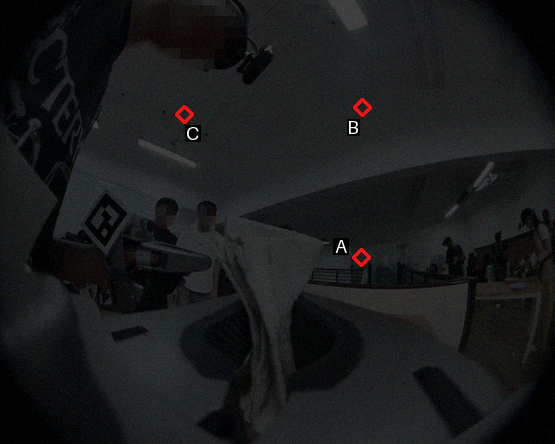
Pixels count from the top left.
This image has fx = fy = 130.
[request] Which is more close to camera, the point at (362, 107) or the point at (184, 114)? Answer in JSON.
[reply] {"answer": "point at (362, 107)"}
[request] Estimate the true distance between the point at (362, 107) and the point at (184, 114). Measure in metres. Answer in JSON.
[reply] {"answer_m": 3.27}
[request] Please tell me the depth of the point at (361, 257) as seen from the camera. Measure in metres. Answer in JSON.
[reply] {"answer_m": 6.51}
